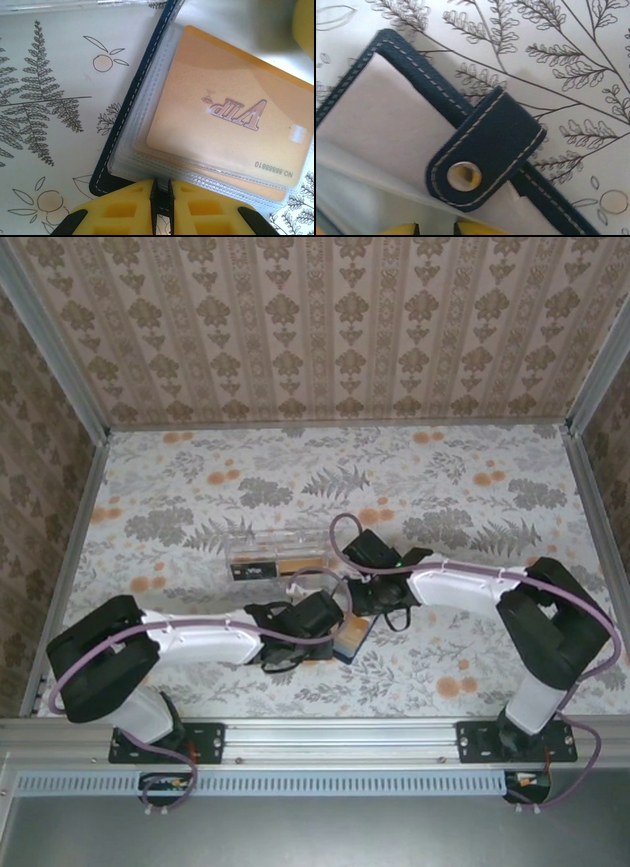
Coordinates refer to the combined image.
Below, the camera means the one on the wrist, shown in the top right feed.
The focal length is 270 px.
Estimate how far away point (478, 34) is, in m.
0.094
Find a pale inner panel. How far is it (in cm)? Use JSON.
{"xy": [385, 123], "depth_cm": 9.9}
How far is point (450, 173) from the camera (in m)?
0.084
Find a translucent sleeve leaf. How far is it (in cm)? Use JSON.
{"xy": [350, 163], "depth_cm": 9.8}
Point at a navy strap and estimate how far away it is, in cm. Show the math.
Position in the image: (487, 150)
Edge pixels: (441, 200), (523, 108)
Size in pixels = √((523 − 441)² + (200 − 108)²) = 123 px
Actual size ≈ 3.8 cm
Distance = focal length × actual size ÷ size in pixels = 270 × 3.8 ÷ 123 = 8.3 cm
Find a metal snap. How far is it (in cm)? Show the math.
Position in the image: (463, 174)
Edge pixels: (447, 176), (480, 176)
Size in pixels = 480 − 447 = 33 px
Actual size ≈ 1.0 cm
Distance = focal length × actual size ÷ size in pixels = 270 × 1.0 ÷ 33 = 8.2 cm
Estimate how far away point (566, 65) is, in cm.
9.0
